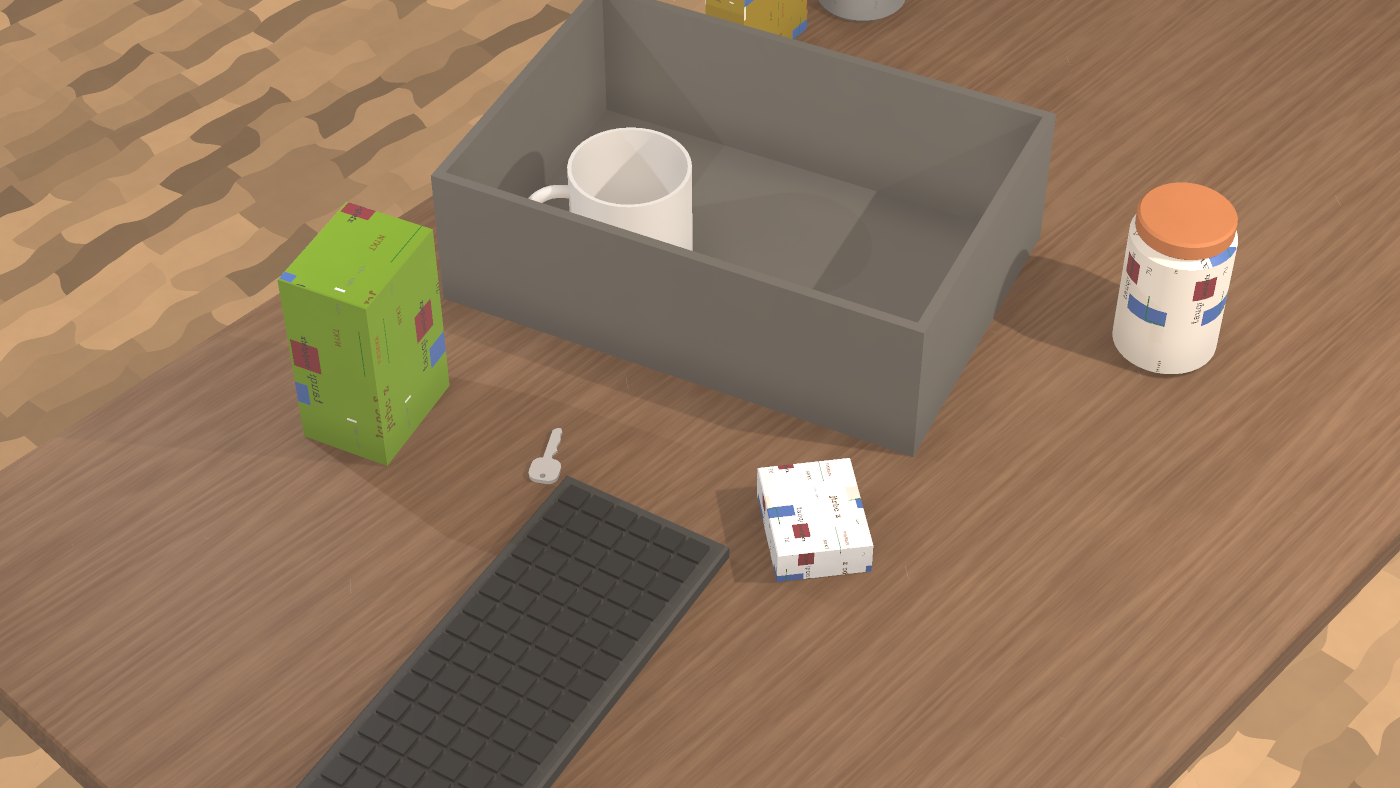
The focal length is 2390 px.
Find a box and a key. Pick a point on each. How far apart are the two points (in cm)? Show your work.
Box: pixel (814, 520), depth ~ 160.2 cm
Key: pixel (547, 463), depth ~ 167.3 cm
Gap in the image plane ~ 18.7 cm
Depth gap = 167.3 - 160.2 = 7.1 cm
Distance = sqrt(gap in the image plane**2 + depth gap**2) = sqrt(18.7**2 + 7.1**2) = 20.0 cm
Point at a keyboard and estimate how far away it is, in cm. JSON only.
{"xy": [529, 651], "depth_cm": 153.7}
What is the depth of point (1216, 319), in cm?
170.9
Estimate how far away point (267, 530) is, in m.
1.633
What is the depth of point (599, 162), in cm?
180.6
